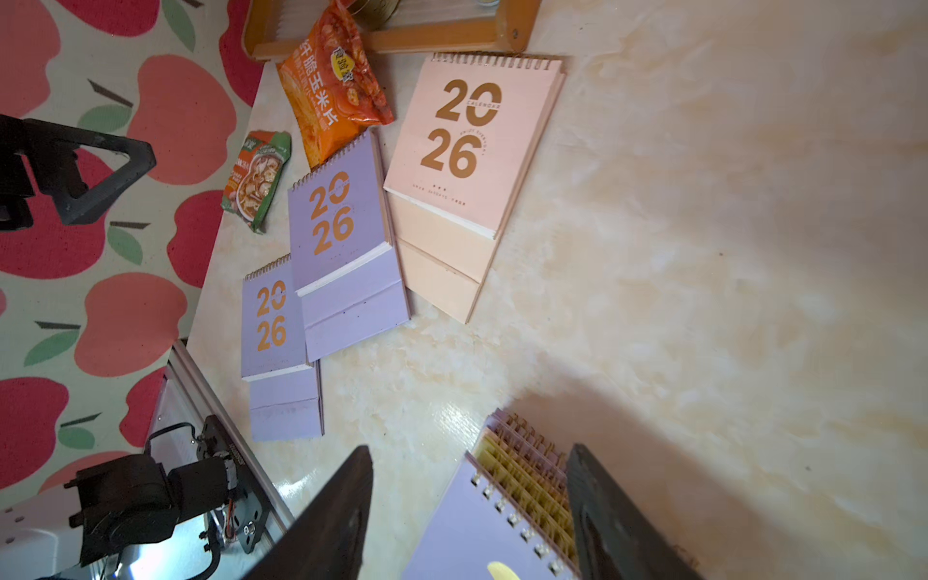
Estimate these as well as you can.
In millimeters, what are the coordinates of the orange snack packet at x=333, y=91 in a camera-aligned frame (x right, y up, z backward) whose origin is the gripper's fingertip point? -147, 245, -262
